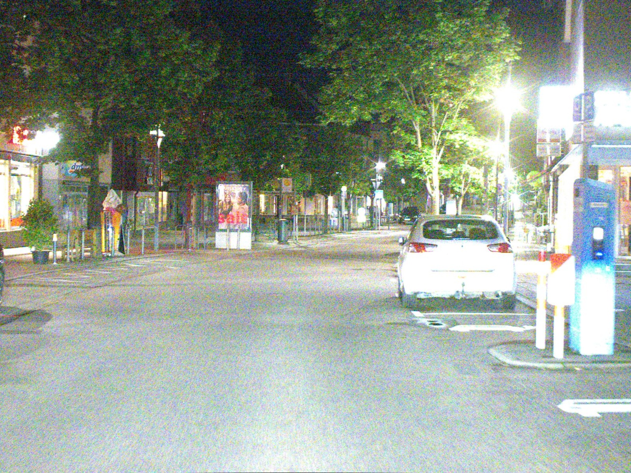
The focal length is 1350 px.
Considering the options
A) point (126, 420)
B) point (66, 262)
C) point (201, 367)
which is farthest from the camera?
point (66, 262)

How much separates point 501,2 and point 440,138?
434 centimetres

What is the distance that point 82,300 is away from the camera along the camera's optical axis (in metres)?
22.9

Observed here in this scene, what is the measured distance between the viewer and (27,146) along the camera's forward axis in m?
48.3

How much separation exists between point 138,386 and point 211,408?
1614mm

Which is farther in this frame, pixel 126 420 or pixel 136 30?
pixel 136 30

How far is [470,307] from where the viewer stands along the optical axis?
21002mm

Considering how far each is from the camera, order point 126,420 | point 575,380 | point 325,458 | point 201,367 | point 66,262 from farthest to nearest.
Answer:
point 66,262, point 201,367, point 575,380, point 126,420, point 325,458

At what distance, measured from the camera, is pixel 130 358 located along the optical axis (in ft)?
46.7

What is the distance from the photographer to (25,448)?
8740mm

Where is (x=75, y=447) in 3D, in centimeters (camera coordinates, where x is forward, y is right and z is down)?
(881, -156, 137)

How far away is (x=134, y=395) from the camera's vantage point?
11.1m

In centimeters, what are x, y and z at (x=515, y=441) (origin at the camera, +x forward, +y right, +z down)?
(898, 133, 135)

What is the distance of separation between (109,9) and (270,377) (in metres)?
29.2

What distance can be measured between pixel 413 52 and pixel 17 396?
1053 inches

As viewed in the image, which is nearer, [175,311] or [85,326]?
[85,326]

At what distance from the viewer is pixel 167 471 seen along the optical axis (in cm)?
804

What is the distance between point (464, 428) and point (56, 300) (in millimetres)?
14712

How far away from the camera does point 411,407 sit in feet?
34.5

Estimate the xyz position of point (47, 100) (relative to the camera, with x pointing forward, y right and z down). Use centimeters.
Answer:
(3579, -713, -360)

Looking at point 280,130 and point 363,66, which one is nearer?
point 363,66

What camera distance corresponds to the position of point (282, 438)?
915 centimetres

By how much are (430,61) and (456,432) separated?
29965 mm
